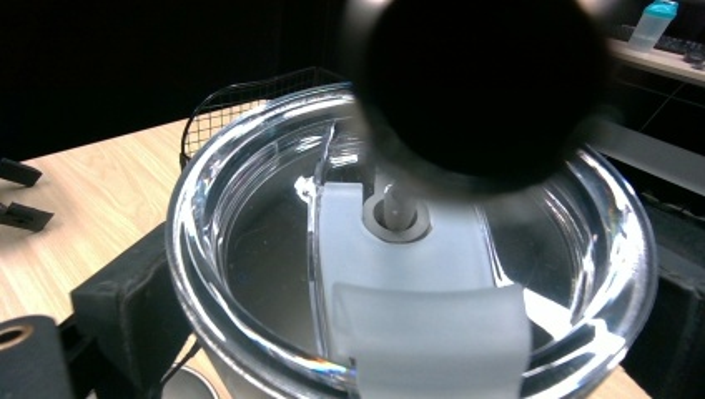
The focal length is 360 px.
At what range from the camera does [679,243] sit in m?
1.63

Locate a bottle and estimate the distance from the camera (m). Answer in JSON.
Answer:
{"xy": [652, 24], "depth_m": 1.141}

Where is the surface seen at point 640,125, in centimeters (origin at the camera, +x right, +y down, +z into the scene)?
(124.1, -31.6, 153.9)

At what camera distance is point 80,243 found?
0.40 meters

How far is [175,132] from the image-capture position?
611 mm

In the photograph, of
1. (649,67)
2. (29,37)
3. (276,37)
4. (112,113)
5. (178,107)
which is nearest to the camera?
(29,37)

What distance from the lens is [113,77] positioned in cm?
121.8

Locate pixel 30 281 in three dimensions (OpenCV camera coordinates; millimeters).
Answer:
(-314, 81, 351)

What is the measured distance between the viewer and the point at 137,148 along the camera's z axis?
1.833 feet

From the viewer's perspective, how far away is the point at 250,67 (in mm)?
1676

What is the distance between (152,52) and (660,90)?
6.449 feet

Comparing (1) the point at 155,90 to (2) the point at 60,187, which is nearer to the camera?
(2) the point at 60,187

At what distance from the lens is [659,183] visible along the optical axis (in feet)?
6.03

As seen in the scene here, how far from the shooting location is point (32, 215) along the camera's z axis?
0.38m

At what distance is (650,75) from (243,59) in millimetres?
1703

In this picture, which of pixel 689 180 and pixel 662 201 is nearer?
pixel 689 180

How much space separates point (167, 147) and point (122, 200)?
0.14 meters

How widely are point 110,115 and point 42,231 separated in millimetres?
1052
